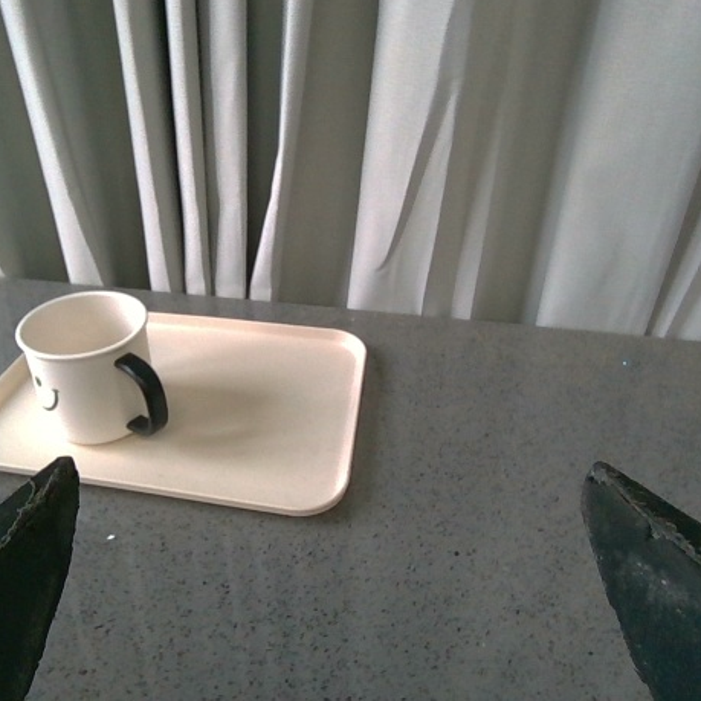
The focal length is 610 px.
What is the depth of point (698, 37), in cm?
42.1
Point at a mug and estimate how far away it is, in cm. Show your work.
Pixel: (83, 341)
Opposite edges: (74, 293), (106, 441)
Size in pixels = √((106 − 74)² + (441 − 293)²) = 151 px
Real size ≈ 12.2 cm
Depth = focal length × real size ÷ size in pixels = 610 × 12.2 ÷ 151 = 49.3 cm
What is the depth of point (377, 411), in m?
0.495
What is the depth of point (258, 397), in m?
0.512
